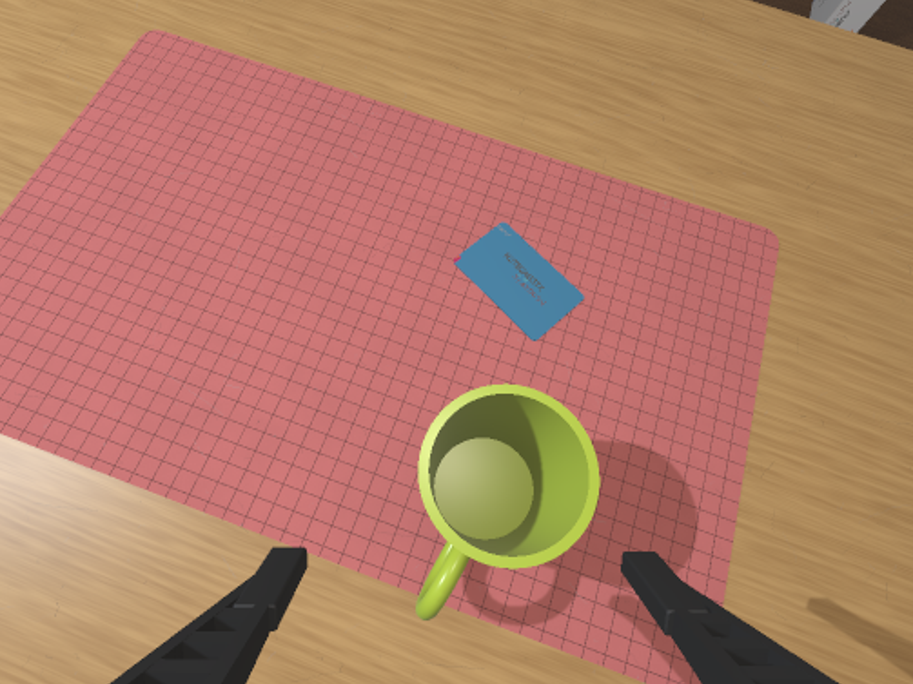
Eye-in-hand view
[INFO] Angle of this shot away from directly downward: 23 deg
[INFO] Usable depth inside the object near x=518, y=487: 82 mm
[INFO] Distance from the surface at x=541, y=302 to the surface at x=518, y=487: 134 mm
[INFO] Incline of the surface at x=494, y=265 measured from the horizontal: 0 deg
